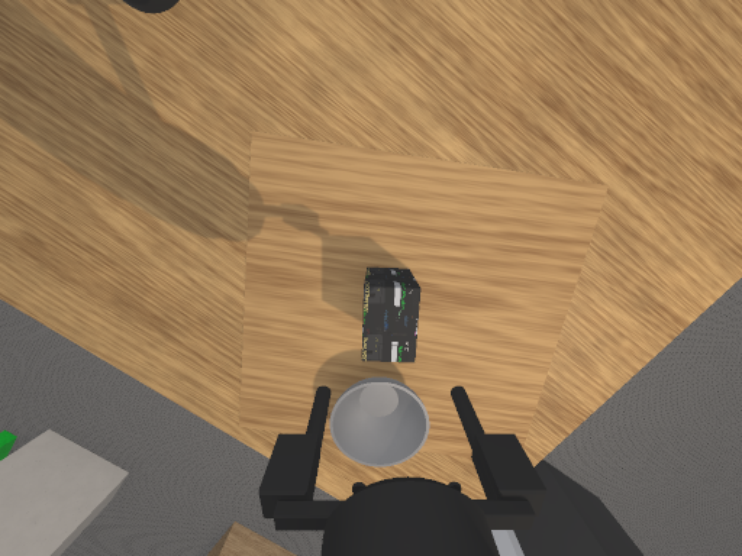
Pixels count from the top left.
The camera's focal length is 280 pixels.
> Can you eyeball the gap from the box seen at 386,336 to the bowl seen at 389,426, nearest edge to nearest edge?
Approximately 0.05 m.
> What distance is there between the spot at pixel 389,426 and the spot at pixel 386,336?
Approximately 0.19 m.
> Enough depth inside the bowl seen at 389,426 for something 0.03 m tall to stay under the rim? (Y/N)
Y.
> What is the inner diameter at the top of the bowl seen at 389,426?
Approximately 0.12 m.
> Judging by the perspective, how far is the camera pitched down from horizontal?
Approximately 77°.
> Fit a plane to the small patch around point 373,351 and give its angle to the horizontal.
Approximately 0°.
